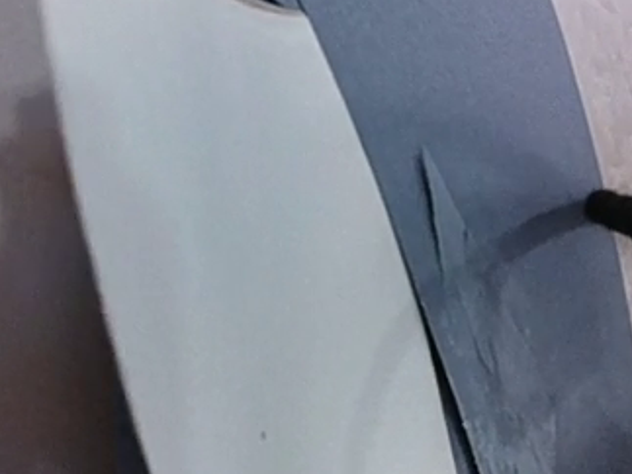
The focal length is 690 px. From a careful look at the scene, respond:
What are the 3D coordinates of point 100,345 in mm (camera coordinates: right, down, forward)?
(-30, 15, 92)

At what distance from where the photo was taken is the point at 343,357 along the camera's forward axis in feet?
0.367

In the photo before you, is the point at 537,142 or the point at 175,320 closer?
the point at 175,320

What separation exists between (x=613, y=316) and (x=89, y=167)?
15.3 centimetres

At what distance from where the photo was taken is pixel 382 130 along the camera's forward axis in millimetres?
126

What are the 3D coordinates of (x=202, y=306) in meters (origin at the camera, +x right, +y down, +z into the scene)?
(-0.015, 0.009, 0.091)

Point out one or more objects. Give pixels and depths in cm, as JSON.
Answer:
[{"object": "slate blue-grey envelope", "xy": [501, 171], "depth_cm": 15.1}]

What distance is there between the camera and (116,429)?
0.092m

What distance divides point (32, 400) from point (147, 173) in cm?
3.4

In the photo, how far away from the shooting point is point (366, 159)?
0.404 ft

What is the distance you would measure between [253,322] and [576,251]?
0.105 metres

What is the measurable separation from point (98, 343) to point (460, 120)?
89mm

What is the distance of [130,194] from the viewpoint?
8.6 centimetres

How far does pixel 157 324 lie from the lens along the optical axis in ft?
0.283

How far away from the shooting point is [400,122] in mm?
130

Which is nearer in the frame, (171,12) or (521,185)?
(171,12)

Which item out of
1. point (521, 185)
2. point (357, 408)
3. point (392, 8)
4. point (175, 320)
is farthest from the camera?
point (521, 185)

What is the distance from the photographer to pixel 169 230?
8.8 centimetres
